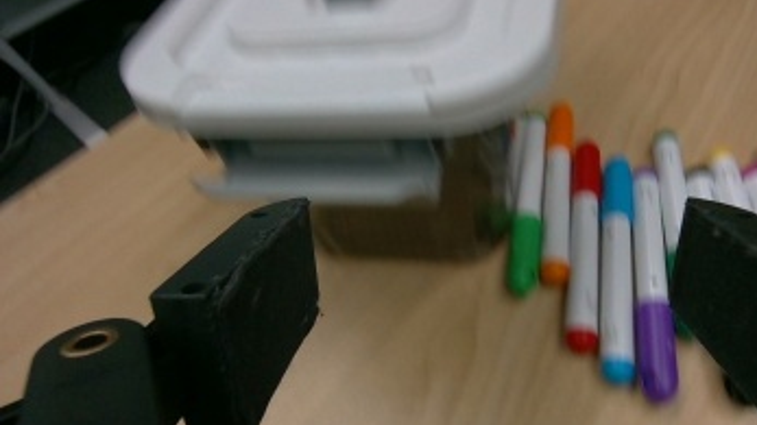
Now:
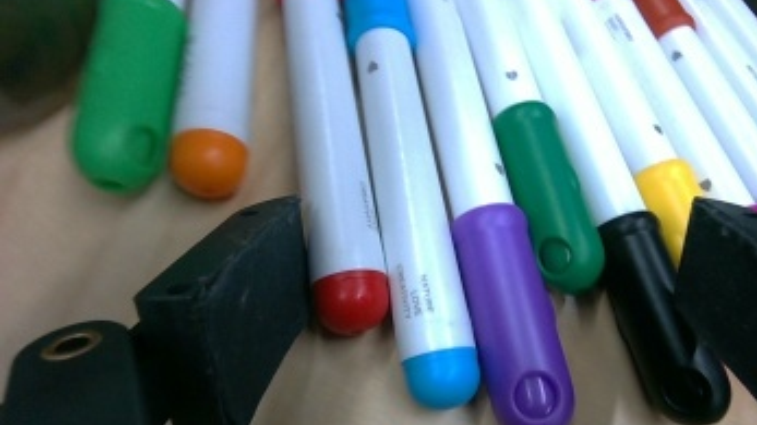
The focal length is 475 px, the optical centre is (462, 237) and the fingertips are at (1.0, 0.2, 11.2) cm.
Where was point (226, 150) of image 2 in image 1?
[561, 272]
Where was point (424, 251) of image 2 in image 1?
[618, 316]
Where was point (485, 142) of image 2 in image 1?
[659, 266]
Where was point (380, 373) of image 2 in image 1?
[593, 370]
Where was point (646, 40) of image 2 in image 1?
out of view
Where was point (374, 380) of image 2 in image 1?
[590, 372]
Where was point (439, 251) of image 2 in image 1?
[625, 316]
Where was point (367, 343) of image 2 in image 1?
[589, 356]
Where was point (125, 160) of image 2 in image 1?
[526, 280]
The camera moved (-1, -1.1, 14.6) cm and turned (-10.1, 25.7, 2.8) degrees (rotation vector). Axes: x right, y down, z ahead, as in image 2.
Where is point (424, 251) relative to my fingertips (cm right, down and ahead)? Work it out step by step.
In image 1: (618, 316)
Lens distortion: too large to triangulate
Estimated depth: about 9.5 cm
Right of the camera = (x - centre x) * depth / focal length = (424 - 462) * 9.5 / 475 = -0.8 cm
Down from the camera = (y - centre y) * depth / focal length = (251 - 237) * 9.5 / 475 = 0.3 cm
From the fingertips = (right, down, depth) - fingertips = (-0.8, 0.3, 9.5) - (1.0, 0.2, 11.2) = (-1.8, 0.1, -1.7) cm
If I closed now, would that point be between the fingertips? yes
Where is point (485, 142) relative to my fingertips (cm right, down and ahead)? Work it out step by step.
In image 1: (659, 266)
Lens distortion: too large to triangulate
Estimated depth: about 11.1 cm
Right of the camera = (x - centre x) * depth / focal length = (485 - 462) * 11.1 / 475 = 0.5 cm
Down from the camera = (y - centre y) * depth / focal length = (142 - 237) * 11.1 / 475 = -2.2 cm
From the fingertips = (right, down, depth) - fingertips = (0.5, -2.2, 11.1) - (1.0, 0.2, 11.2) = (-0.5, -2.4, -0.1) cm
If I closed now, would that point be between the fingertips? no
